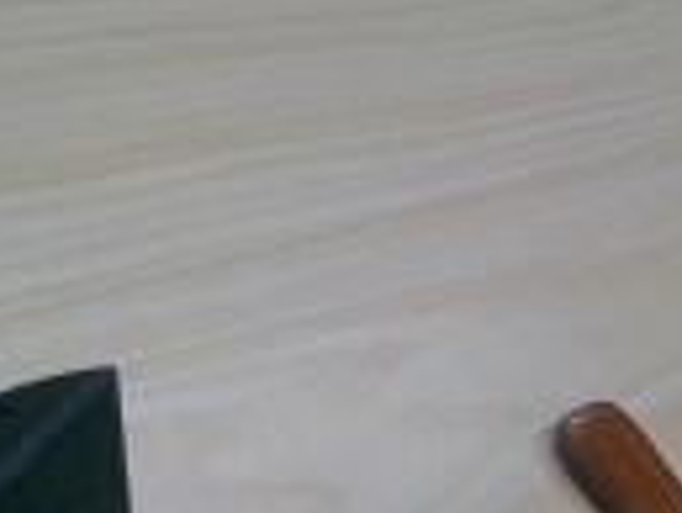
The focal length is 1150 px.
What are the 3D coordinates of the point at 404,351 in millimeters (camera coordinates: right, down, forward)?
(12, 18, 218)

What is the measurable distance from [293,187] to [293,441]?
0.065 meters

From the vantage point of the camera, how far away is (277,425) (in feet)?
0.652

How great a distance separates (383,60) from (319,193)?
5.5cm

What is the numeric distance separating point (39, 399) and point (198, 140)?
16.0 centimetres

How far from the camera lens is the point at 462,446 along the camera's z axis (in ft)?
0.674

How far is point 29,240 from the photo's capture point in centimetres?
21.4

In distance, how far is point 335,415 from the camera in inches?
8.00

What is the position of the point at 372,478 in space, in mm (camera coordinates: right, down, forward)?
(6, 38, 196)

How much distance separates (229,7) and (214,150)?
0.053 m

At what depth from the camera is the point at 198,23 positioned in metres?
0.274

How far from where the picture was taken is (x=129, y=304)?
0.209m

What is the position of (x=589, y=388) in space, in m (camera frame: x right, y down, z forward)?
(0.050, 0.026, 0.224)

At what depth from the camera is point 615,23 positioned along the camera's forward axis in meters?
0.332

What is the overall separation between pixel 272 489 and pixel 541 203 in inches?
4.16

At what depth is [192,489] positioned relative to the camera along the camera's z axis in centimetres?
18.5

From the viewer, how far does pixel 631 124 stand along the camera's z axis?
0.973 ft

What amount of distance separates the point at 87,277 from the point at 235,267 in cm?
2.7
